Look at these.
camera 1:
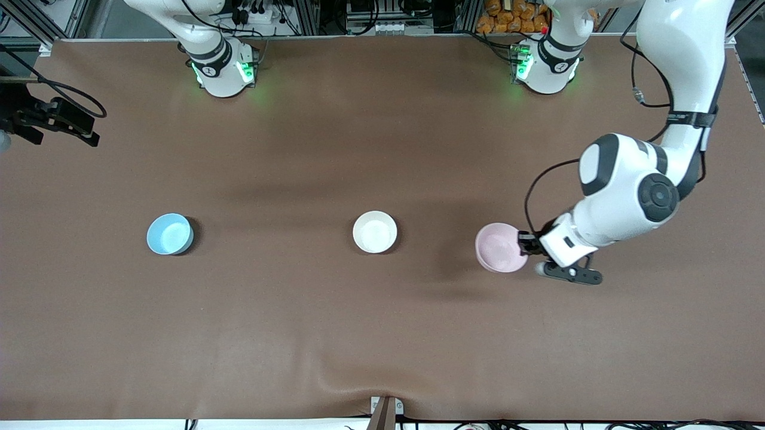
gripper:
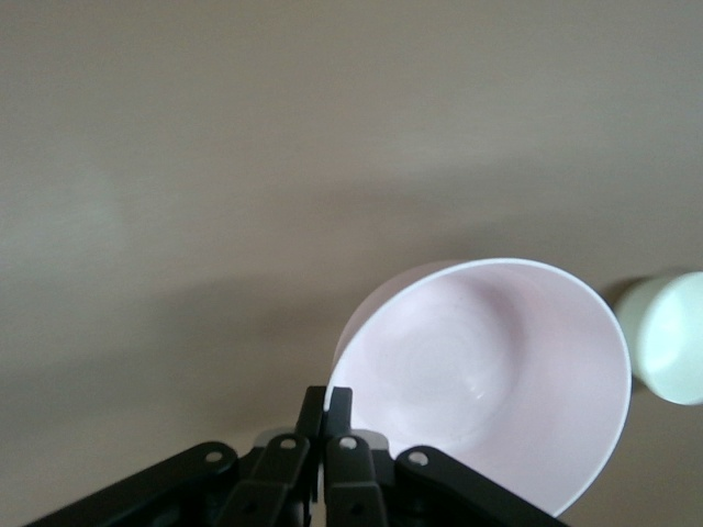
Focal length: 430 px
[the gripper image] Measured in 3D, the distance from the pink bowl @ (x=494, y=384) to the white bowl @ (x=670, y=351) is 279 mm.
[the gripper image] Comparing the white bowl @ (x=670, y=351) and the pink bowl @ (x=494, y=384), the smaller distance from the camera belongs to the pink bowl.
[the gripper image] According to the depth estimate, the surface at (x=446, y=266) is 151 mm from the camera.
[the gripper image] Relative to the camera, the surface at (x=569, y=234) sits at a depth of 385 mm.
